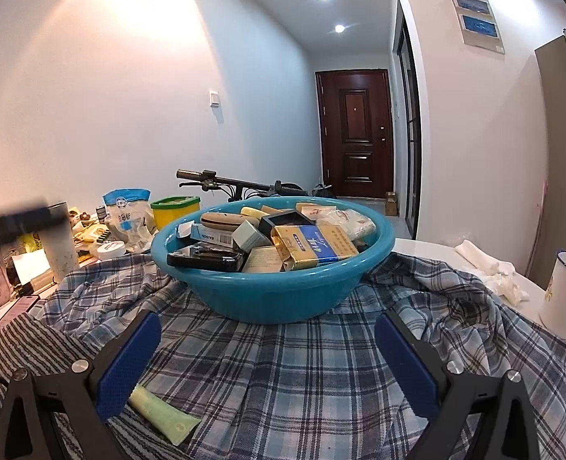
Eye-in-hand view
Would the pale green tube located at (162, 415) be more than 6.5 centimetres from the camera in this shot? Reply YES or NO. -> YES
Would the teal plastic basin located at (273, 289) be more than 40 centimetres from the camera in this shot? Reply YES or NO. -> NO
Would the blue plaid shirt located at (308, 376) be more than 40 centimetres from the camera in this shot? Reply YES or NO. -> NO
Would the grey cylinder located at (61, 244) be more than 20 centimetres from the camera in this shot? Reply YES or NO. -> YES
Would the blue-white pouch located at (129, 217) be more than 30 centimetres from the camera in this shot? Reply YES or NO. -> YES
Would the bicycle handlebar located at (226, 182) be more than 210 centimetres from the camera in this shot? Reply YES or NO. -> NO
